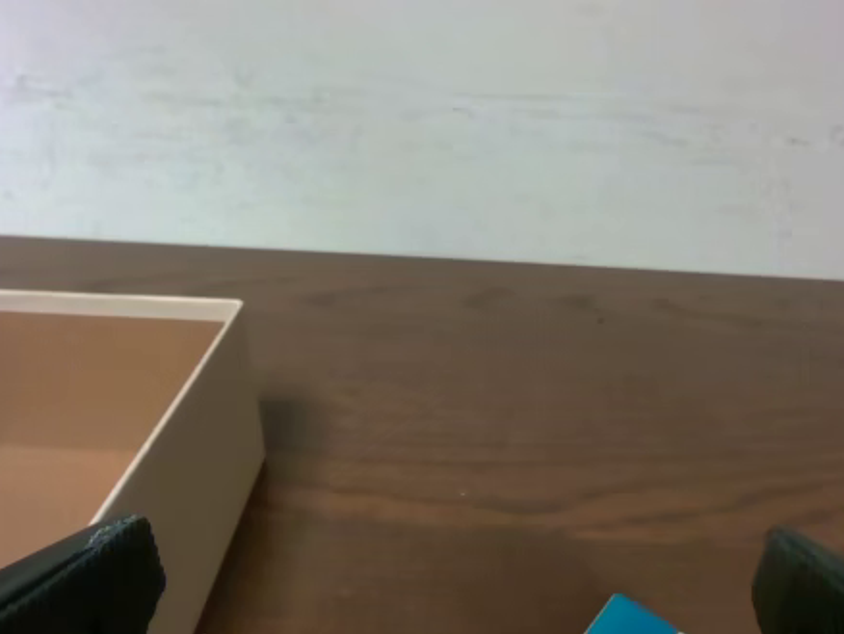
### how far left-right is the box at (49, 413) relative to the hand
Give it in centimetres.
Left: 22.1 centimetres.

### How much further along its pointing direction must the tool tip go to reach the level of the box at (49, 413)? Give it in centimetres.
22.2 centimetres.

